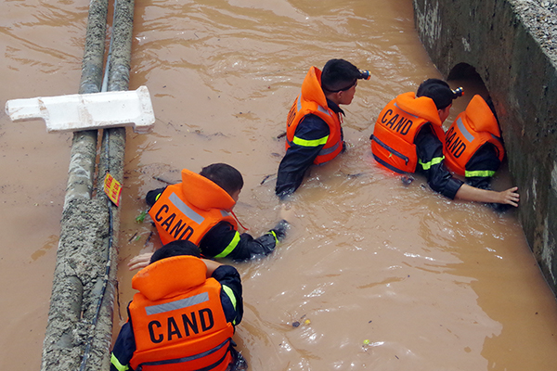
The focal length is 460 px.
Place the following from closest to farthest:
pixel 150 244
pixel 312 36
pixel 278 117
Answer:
pixel 150 244
pixel 278 117
pixel 312 36

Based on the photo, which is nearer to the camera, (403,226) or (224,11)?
(403,226)

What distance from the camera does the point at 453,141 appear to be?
414 centimetres

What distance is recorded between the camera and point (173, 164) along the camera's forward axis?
4484mm

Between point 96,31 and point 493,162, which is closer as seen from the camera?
point 493,162

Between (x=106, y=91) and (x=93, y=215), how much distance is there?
1909 mm

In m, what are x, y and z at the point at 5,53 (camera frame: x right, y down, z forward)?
(-3.51, -1.70, 5.96)

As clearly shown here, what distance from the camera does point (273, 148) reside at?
185 inches

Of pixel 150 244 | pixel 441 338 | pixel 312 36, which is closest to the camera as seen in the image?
pixel 441 338

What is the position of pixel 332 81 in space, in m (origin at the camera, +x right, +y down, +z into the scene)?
(0.47, -0.91, 4.05)

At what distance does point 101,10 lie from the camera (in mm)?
6152

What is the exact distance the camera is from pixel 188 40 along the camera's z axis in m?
6.21

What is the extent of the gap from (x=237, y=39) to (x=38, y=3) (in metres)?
3.15

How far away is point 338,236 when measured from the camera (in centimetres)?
374

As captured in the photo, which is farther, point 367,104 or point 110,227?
point 367,104

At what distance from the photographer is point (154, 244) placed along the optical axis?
3674mm

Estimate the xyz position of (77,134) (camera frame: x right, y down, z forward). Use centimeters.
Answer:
(-176, -44, 406)

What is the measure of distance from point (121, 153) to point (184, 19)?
10.8 ft

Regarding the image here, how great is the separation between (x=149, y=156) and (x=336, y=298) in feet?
7.88

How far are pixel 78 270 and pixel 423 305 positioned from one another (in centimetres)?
229

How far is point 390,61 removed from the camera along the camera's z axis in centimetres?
576

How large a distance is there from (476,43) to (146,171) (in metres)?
3.36

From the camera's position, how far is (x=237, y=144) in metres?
4.74
